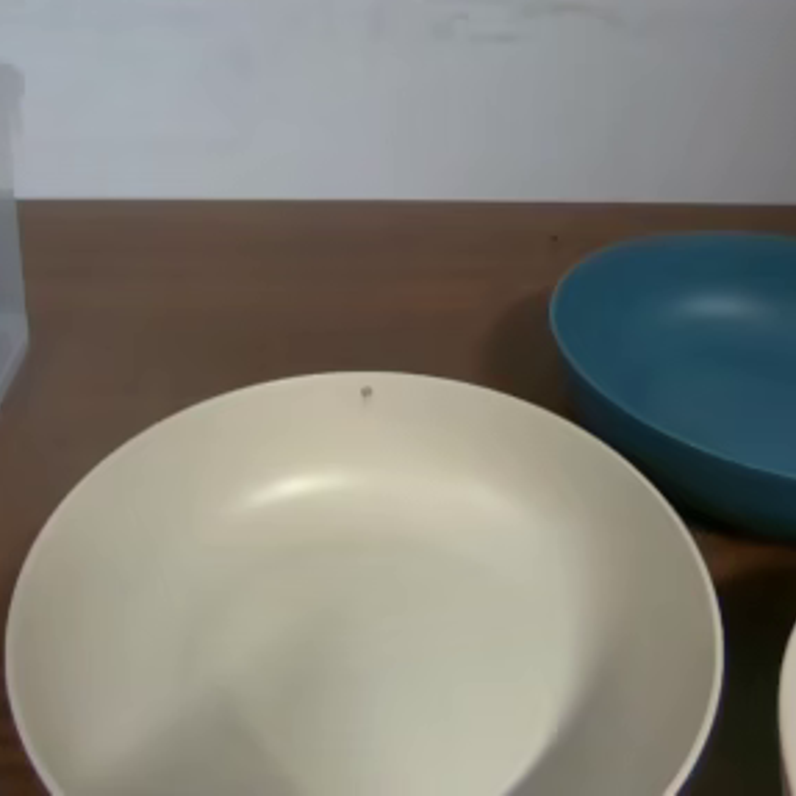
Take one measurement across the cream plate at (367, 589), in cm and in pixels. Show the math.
Physical span ≈ 20.2 cm
Opposite edges: (18, 583), (711, 583)
Apparent span = 711 - 18 = 693 px
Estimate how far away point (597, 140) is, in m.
0.600
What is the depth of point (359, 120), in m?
0.596
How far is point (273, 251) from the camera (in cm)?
55.7
